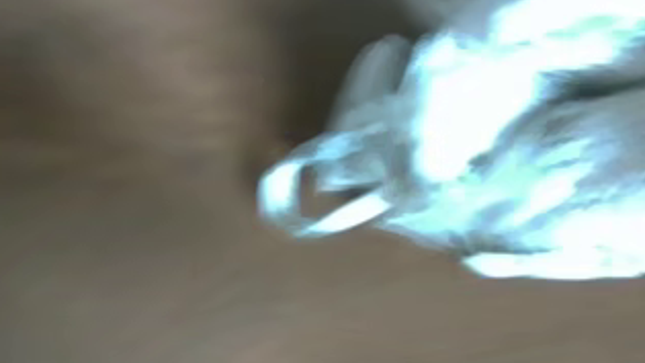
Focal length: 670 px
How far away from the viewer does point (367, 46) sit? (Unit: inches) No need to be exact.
17
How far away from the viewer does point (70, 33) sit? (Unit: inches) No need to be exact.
14
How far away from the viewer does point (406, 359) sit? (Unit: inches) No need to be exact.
14
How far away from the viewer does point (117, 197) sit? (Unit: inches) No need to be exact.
13
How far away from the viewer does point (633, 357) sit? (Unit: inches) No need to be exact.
17
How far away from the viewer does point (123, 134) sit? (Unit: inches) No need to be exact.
13
